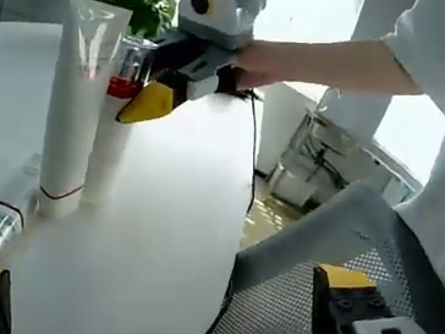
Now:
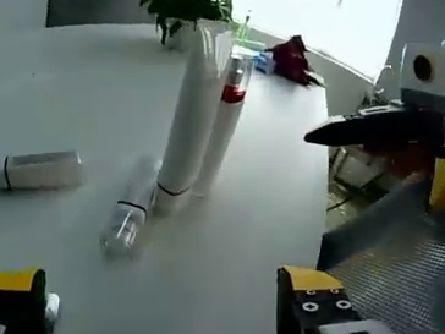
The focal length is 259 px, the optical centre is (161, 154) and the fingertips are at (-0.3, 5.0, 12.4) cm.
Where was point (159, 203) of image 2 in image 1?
[43, 207]
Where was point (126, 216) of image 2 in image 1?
[3, 218]
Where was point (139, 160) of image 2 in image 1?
[29, 159]
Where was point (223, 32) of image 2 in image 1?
[111, 17]
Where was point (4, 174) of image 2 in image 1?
out of view
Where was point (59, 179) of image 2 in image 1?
out of view
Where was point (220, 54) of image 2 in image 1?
[103, 39]
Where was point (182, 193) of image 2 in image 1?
[65, 198]
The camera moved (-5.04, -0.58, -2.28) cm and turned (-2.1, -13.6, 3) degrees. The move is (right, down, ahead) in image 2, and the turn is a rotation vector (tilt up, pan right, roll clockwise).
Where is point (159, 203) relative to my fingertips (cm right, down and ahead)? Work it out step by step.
Match in image 1: (43, 207)
Lens distortion: too large to triangulate
Estimated depth ≈ 26.0 cm
Right of the camera = (x - centre x) × depth / focal length = (159 - 161) × 26.0 / 259 = -0.2 cm
Down from the camera = (y - centre y) × depth / focal length = (203 - 154) × 26.0 / 259 = 4.9 cm
From the fingertips = (right, down, depth) - fingertips = (-0.2, 4.9, 26.0) - (-0.3, 5.0, 12.4) = (0.1, -0.1, 13.6) cm
Would closing now pinch that exact spot? no
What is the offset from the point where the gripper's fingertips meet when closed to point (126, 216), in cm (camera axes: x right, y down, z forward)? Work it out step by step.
Match in image 1: (3, 218)
Lens distortion: too large to triangulate
Estimated depth ≈ 22.0 cm
Right of the camera ≈ -3.1 cm
Down from the camera ≈ 5.4 cm
From the fingertips = (right, down, depth) - fingertips = (-3.1, 5.4, 22.0) - (-0.3, 5.0, 12.4) = (-2.8, 0.4, 9.6) cm
Would closing now pinch that exact spot? no
